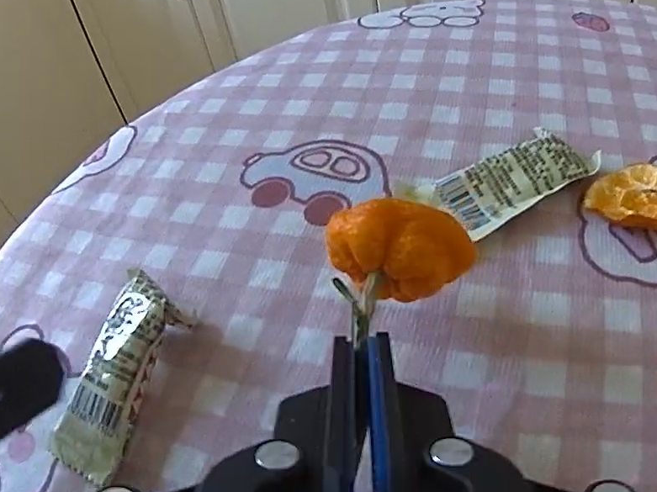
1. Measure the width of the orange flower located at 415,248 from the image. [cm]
approximately 3 cm
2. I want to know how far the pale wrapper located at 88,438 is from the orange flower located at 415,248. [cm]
approximately 12 cm
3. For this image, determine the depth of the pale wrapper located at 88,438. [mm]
approximately 136 mm
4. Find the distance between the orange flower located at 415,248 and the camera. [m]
approximately 0.12 m
